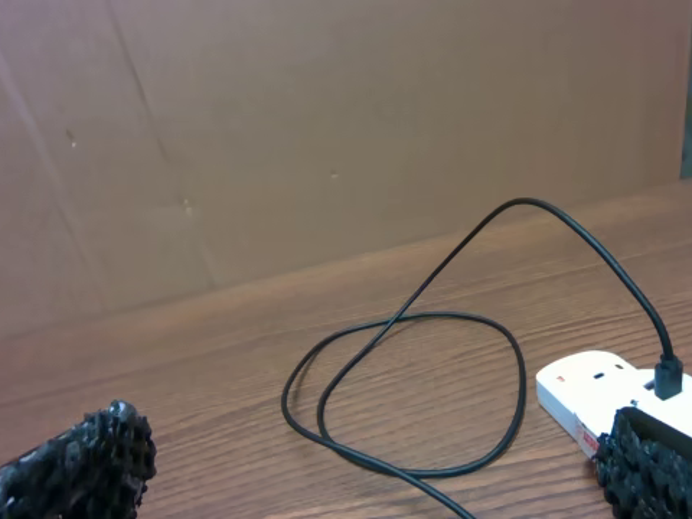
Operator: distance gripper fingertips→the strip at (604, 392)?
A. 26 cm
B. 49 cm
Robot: A
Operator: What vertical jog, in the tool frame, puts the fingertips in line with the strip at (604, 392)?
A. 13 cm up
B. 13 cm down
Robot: B
